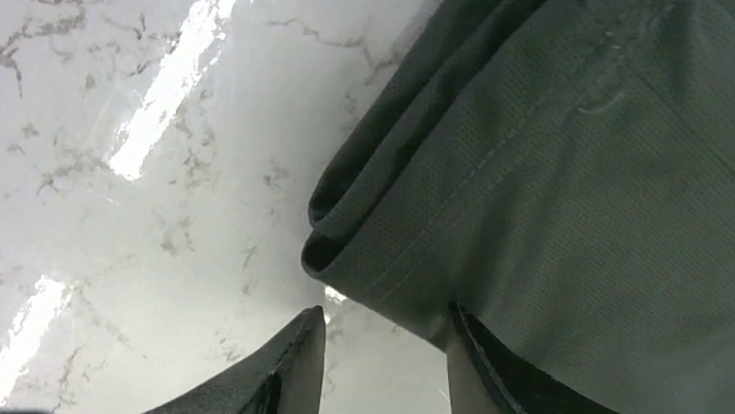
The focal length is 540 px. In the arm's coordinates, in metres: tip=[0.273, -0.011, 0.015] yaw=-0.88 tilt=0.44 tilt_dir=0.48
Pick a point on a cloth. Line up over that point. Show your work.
Cloth: pixel (583, 162)
Spot straight below the gripper: (382, 321)
Offset right in the picture ≈ 0.051 m
Offset up in the picture ≈ 0.043 m
Picture right, in the arm's axes = (cos(yaw), sin(yaw)) = (cos(-0.88), sin(-0.88)) = (0.637, -0.771)
Picture up, in the arm's axes = (-sin(yaw), cos(yaw)) = (0.771, 0.637)
Move = offset right × picture right + offset up × picture up = 0.051 × (0.637, -0.771) + 0.043 × (0.771, 0.637) = (0.066, -0.012) m
New position = tip + move = (0.273, -0.011) + (0.066, -0.012) = (0.339, -0.023) m
Length of the move = √(0.066² + (-0.012)²) = 0.067 m
Lined up before the move (within 0.02 m)? 0.067 ≥ 0.02, so no
